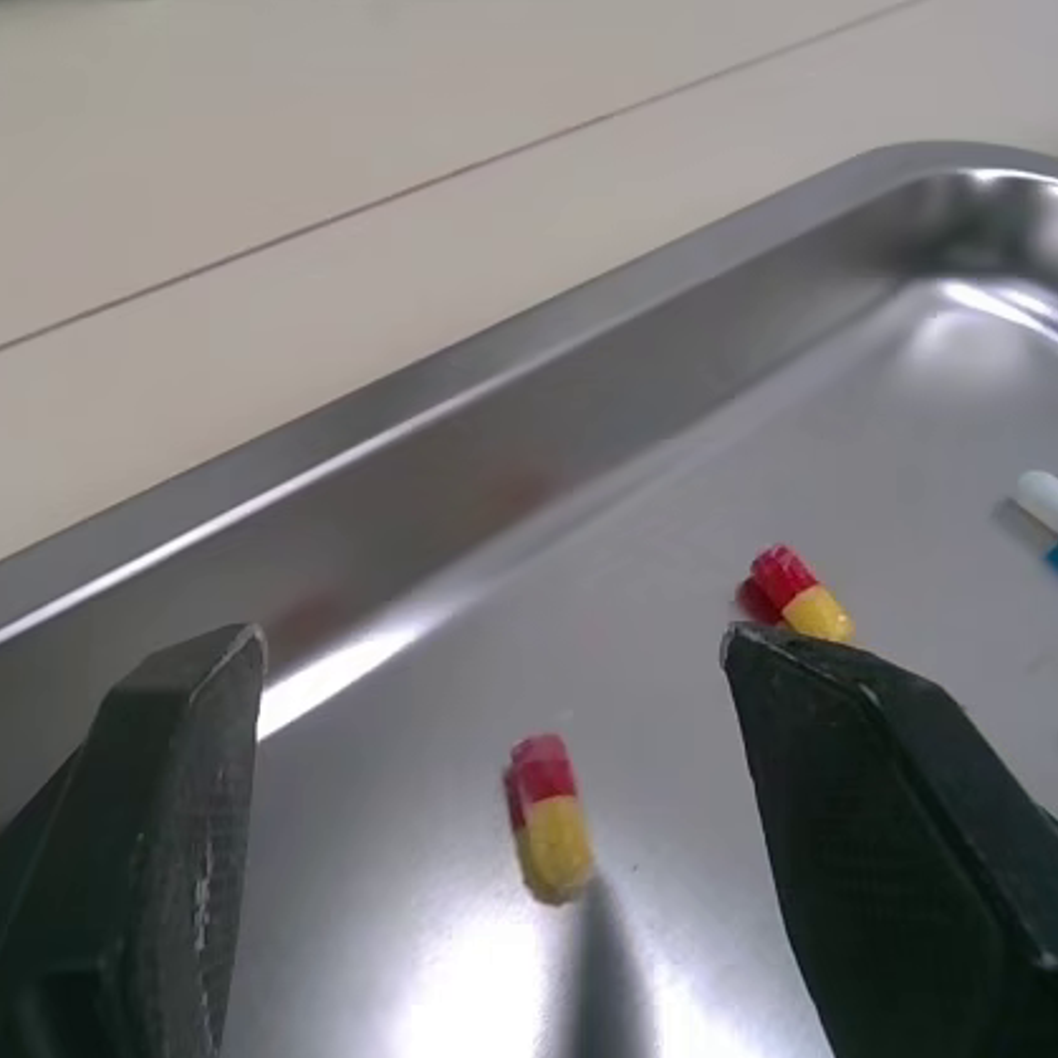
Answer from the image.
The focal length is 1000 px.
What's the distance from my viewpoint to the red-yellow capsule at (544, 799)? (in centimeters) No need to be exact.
The red-yellow capsule at (544, 799) sits about 13 cm away.
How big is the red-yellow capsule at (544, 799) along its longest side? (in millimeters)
I'd say 22 mm.
